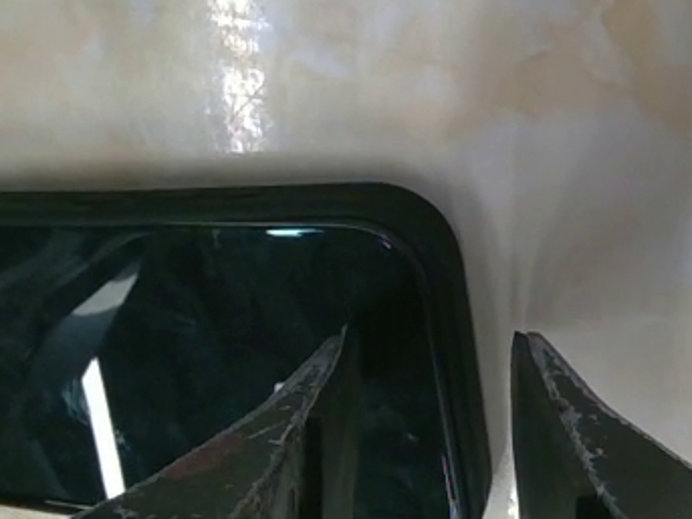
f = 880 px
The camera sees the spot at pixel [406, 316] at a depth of 6in.
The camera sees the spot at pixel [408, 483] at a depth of 7in.
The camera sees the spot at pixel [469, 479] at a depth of 6in.
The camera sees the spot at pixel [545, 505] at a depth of 4in.
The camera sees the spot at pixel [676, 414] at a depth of 6in.
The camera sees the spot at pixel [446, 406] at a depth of 6in.
